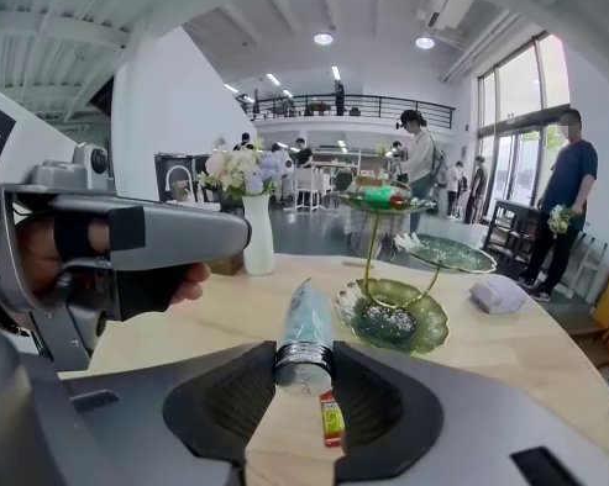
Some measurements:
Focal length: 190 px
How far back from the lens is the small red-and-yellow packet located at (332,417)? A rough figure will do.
20 centimeters.
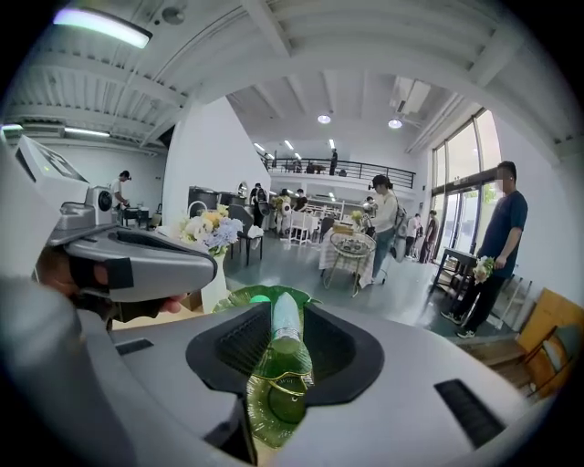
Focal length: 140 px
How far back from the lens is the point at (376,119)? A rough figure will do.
380 centimeters.
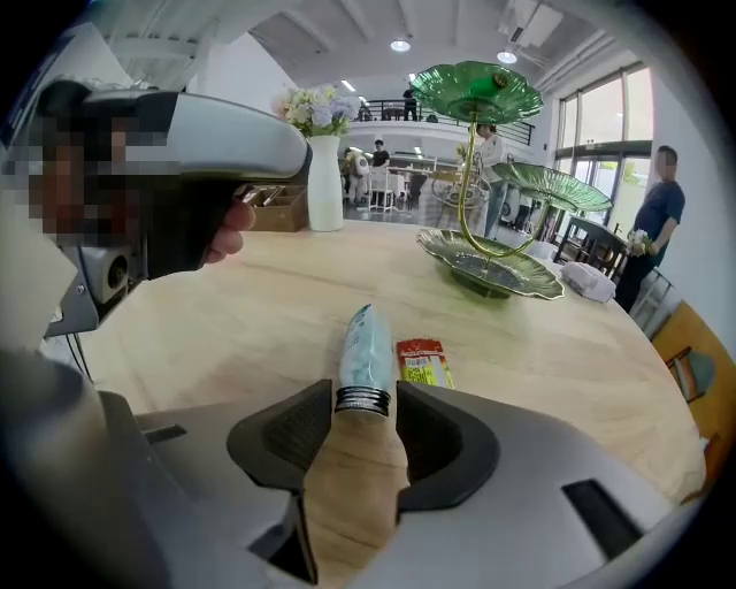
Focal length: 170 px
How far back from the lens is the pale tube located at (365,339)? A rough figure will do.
11 centimeters.
